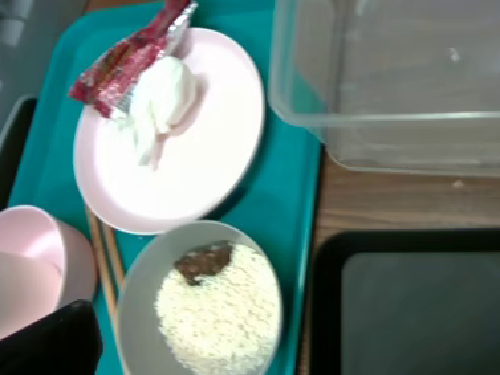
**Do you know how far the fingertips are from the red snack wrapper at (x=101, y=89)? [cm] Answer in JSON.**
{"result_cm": 36}

